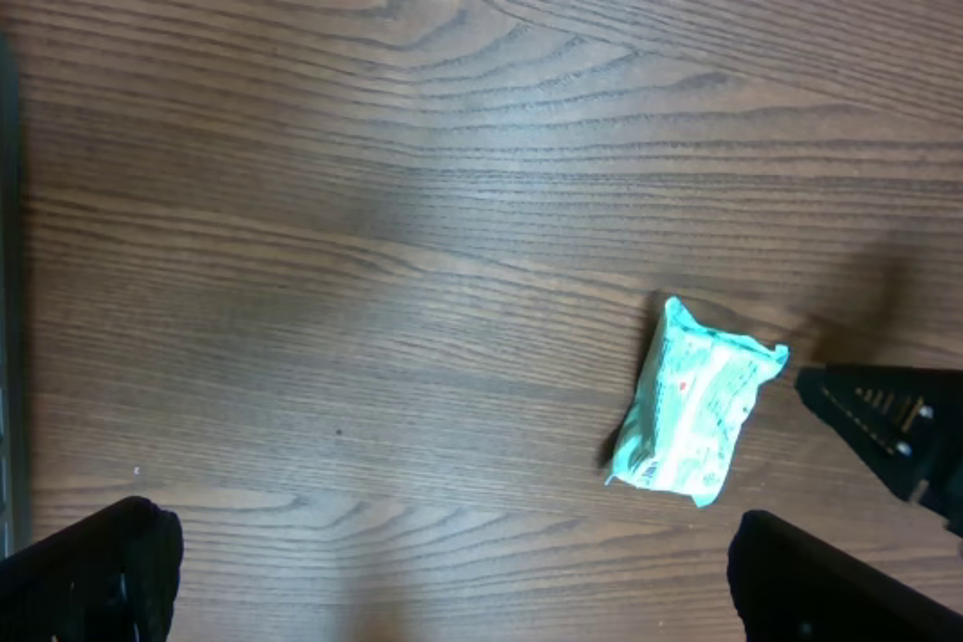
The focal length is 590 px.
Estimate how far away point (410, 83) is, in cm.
29.6
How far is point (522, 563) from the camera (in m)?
0.393
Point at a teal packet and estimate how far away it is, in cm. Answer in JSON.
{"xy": [709, 366], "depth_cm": 34.2}
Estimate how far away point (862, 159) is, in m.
0.340
